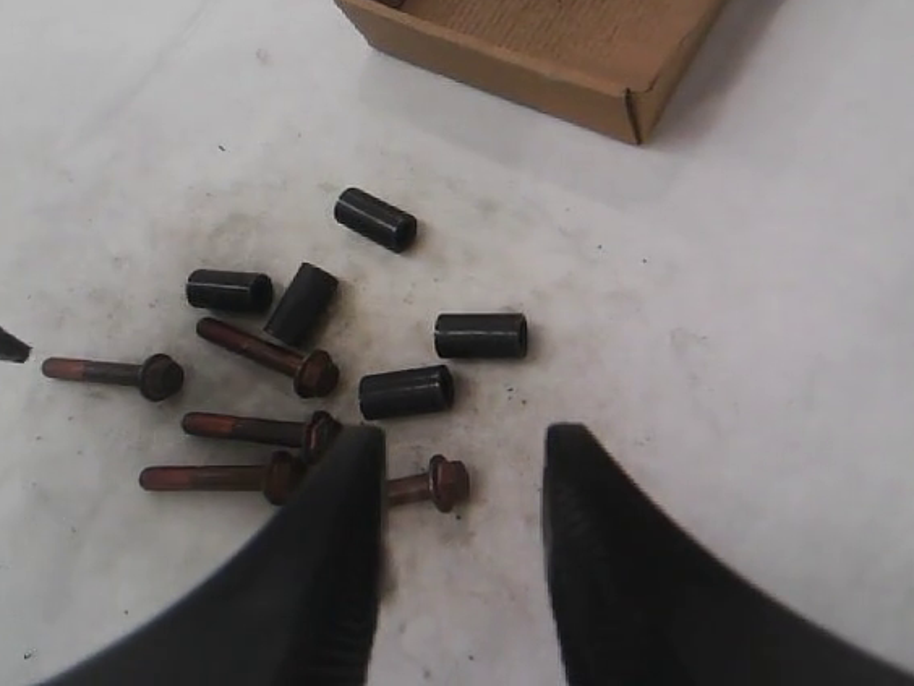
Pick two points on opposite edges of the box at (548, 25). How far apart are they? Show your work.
Real size ~ 15.9 cm
Edges: (355, 25), (710, 25)
Size in pixels = 710 - 355 = 355 px
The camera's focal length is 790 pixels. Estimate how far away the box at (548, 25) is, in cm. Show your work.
Depth = focal length * real size / size in pixels = 790 * 15.9 / 355 = 35.4 cm
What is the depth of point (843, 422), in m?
0.264
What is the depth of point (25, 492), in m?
0.351
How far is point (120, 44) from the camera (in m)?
0.449
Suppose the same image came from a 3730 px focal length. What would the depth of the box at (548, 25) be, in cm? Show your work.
Depth = focal length * real size / size in pixels = 3730 * 15.9 / 355 = 167.1 cm
